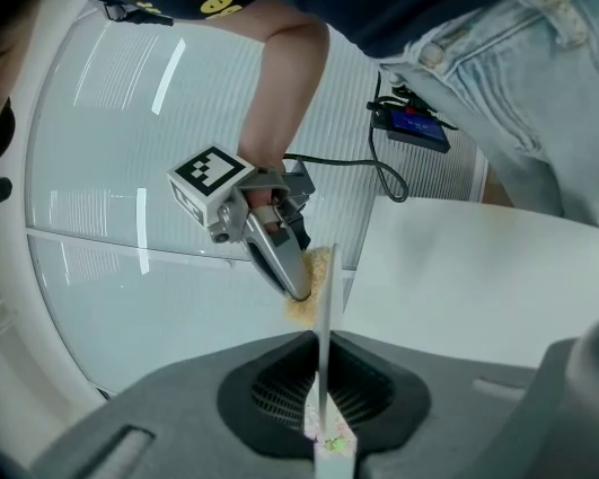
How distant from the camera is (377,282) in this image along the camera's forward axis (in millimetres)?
441

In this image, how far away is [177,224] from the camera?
473 mm

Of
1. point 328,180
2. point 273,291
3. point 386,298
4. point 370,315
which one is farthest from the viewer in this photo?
point 273,291

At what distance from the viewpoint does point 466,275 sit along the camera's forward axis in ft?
0.670

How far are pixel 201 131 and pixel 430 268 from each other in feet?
2.256

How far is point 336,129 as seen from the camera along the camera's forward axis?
461 millimetres

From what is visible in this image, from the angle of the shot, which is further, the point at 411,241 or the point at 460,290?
the point at 411,241

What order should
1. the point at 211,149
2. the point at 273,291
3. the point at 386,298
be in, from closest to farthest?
1. the point at 211,149
2. the point at 386,298
3. the point at 273,291

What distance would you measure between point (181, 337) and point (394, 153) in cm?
103.9

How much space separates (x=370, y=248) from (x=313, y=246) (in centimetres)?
18.6

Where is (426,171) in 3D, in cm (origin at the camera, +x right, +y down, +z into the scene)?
(45.9, -25.7, 50.3)

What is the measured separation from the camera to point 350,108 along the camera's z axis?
1.455 feet

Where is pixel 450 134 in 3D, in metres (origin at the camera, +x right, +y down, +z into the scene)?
(0.582, -0.431, 0.463)

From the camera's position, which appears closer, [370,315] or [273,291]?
[370,315]

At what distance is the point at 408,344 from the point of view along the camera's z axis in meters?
0.289

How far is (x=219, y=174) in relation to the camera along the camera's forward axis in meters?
0.152

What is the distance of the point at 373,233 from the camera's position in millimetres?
496

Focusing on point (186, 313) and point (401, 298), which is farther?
point (186, 313)

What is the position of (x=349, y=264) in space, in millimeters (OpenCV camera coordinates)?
(177, 89, 587)

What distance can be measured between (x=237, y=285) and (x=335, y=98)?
672 millimetres

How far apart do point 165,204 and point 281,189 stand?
1.564 feet

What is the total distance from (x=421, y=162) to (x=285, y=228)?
608 millimetres

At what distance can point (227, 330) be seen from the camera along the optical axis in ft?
1.902
